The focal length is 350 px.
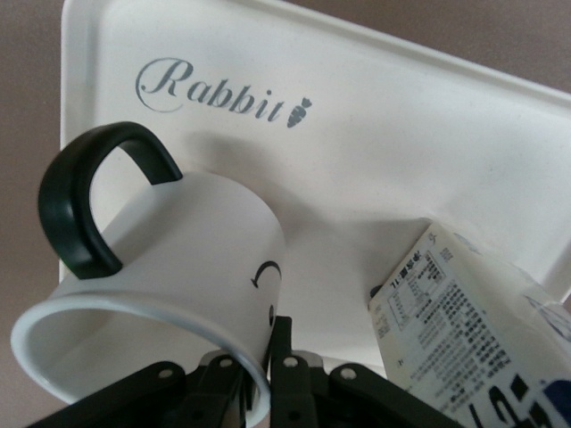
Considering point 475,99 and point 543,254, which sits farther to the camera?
point 543,254

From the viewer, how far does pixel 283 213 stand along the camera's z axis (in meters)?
0.200

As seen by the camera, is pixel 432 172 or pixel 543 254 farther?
pixel 543 254

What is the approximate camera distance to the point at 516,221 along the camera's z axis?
205mm

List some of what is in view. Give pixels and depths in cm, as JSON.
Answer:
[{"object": "white cup", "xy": [179, 251], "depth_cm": 12.3}]

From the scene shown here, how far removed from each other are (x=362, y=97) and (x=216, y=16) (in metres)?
0.080

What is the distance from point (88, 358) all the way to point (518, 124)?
0.239m

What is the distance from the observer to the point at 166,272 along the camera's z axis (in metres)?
0.114

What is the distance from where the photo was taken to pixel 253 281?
5.38 inches

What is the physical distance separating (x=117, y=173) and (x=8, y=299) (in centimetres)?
12.0

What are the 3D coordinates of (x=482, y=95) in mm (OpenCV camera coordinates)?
(100, -63, 176)

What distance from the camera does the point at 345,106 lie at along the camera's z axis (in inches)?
6.96

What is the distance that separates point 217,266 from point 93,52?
123mm

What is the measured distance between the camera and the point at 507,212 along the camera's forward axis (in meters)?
0.203

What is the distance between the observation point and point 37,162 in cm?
18.6

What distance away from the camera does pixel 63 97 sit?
0.558 feet

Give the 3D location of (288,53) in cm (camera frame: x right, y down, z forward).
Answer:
(0.0, -7.9, 16.6)

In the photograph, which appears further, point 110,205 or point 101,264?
point 110,205
